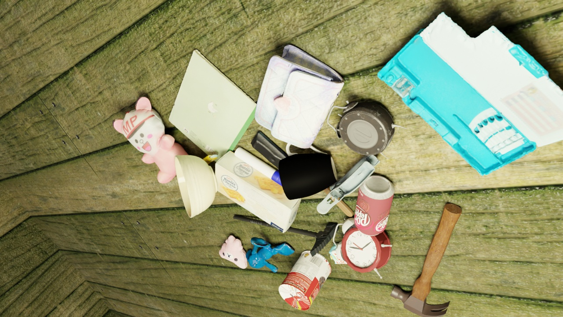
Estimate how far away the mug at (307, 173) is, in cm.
79.4
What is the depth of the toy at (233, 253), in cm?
117.6
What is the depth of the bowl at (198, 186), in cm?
95.4
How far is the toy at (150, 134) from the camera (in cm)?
103.4
